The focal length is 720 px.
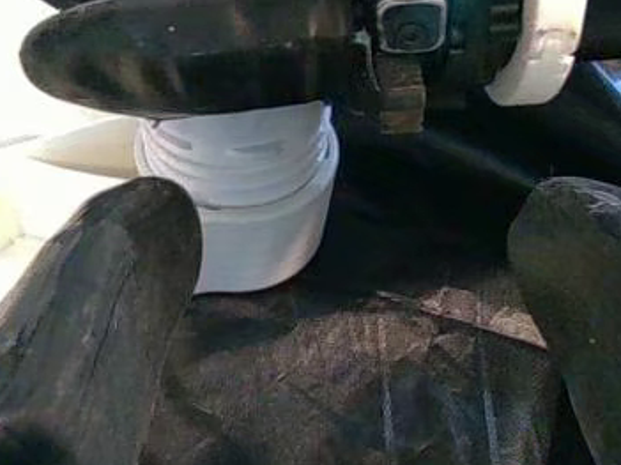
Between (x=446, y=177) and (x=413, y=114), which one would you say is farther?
(x=446, y=177)

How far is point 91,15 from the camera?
4.81 inches

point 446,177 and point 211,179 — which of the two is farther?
point 446,177

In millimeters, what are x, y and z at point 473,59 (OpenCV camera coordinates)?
(31, -33, 133)

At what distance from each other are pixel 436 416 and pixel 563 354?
72 millimetres

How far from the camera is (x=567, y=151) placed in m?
0.189

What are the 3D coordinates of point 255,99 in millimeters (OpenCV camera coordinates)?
(-10, -24, 126)

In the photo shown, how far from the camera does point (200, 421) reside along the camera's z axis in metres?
0.152

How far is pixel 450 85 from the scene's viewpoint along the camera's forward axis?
13.9cm

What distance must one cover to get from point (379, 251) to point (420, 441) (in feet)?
0.165

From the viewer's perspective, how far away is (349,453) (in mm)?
150

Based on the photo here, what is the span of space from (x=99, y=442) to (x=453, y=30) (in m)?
0.095

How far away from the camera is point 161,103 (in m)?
0.126

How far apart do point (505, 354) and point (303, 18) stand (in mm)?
93

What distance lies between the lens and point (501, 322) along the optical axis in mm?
173

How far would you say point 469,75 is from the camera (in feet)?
0.448

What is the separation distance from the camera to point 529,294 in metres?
0.098

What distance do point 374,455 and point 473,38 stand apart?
0.085 metres

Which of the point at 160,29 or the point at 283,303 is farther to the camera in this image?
the point at 283,303

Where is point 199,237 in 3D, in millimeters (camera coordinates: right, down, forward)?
(-17, 1, 112)

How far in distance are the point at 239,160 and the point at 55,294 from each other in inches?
3.32

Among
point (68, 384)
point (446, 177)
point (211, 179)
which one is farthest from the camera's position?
point (446, 177)

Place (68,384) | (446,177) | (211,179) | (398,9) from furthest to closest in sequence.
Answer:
(446,177), (211,179), (398,9), (68,384)
